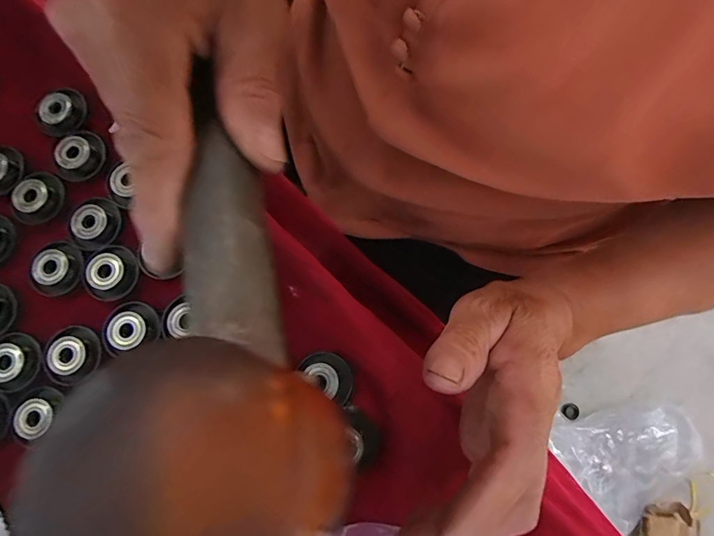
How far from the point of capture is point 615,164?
0.20m

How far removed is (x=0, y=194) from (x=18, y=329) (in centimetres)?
8.7

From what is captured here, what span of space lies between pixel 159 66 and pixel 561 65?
152 millimetres

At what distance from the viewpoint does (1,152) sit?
295 mm

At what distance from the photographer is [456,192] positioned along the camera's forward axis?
31.0 centimetres

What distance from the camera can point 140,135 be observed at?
0.14m

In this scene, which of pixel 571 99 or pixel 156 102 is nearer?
pixel 156 102

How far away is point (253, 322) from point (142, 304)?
0.16 metres

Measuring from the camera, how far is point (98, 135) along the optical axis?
287mm

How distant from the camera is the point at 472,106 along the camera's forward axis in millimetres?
222

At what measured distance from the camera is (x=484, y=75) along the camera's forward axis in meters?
0.20

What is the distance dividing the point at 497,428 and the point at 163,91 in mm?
168

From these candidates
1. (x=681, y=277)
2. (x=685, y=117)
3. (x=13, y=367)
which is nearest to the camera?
(x=685, y=117)

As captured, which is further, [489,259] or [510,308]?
[489,259]

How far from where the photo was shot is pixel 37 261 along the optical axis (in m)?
0.27

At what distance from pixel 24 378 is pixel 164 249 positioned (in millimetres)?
179

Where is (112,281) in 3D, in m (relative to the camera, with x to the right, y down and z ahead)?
(-0.140, 0.008, 0.266)

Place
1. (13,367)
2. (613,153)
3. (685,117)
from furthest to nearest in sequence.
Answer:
(13,367)
(613,153)
(685,117)

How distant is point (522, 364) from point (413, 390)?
0.247ft

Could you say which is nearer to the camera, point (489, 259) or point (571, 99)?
point (571, 99)

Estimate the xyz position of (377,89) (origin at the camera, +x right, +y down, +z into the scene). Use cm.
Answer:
(1.5, -11.7, 28.2)

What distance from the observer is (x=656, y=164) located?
19.3 centimetres

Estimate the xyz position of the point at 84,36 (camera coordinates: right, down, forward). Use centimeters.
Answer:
(-8.5, -7.3, 14.5)
